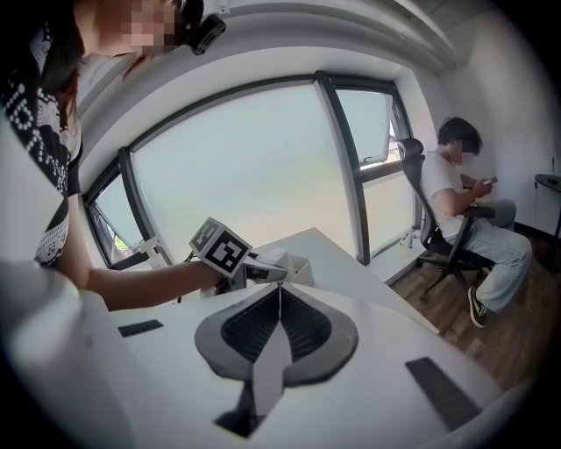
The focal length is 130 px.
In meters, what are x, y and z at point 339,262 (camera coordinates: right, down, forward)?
(0.166, 0.117, 0.359)

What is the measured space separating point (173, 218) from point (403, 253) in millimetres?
2105

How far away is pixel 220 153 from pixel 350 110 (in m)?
1.179

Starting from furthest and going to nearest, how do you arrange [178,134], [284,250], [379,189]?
[379,189] → [178,134] → [284,250]

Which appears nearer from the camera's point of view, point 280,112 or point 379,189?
point 280,112

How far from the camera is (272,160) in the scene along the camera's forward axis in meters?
0.870

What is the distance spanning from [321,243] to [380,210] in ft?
3.383

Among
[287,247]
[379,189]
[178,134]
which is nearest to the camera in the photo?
[287,247]

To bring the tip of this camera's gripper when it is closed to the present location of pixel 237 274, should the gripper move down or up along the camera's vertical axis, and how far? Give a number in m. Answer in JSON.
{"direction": "down", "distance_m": 0.037}

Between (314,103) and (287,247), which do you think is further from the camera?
(314,103)

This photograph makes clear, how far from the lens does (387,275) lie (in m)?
0.937

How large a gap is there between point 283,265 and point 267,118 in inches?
38.35

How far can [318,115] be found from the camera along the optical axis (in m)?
0.829

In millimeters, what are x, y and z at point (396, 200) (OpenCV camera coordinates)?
(1191, -228, 1125)

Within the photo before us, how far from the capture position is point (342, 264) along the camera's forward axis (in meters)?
0.348

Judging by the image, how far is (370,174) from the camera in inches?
36.59

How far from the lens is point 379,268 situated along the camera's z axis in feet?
3.418

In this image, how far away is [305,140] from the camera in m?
0.865

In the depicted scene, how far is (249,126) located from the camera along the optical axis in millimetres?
794

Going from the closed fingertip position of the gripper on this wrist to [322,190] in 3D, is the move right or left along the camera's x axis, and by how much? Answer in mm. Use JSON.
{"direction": "right", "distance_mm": 307}

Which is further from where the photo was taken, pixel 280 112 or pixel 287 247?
pixel 280 112

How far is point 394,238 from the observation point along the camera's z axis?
1.235 m

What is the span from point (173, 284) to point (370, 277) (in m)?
0.390

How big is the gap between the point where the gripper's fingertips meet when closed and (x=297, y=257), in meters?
0.243

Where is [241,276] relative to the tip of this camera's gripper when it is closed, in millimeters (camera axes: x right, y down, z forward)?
(-66, 44, 114)

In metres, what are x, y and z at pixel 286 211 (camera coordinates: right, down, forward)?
(0.028, -0.076, 0.965)

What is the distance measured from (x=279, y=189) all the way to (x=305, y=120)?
56.1 centimetres
